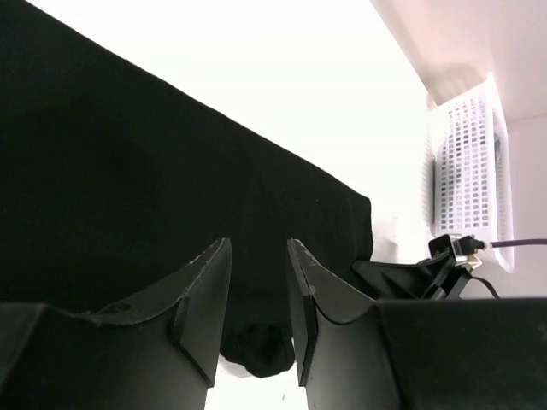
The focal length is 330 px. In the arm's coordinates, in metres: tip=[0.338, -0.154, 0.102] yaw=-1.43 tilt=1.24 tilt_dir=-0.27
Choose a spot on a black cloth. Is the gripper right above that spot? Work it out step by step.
Black cloth: pixel (126, 175)
Where the gripper would land: (158, 251)
Gap right in the image ~ -0.024 m
Gap up in the image ~ 0.044 m
Image right, in the arm's axes = (cos(yaw), sin(yaw)) = (cos(-1.43), sin(-1.43)) = (0.140, -0.990)
Image up, in the arm's axes = (-sin(yaw), cos(yaw)) = (0.990, 0.140)
Move = gap right * image right + gap up * image up = -0.024 * (0.140, -0.990) + 0.044 * (0.990, 0.140) = (0.040, 0.030) m
New position = tip + move = (0.338, -0.154) + (0.040, 0.030) = (0.378, -0.124) m
Distance to move = sqrt(0.040**2 + 0.030**2) = 0.050 m
Lined up (within 0.02 m)? 0.050 >= 0.02, so no
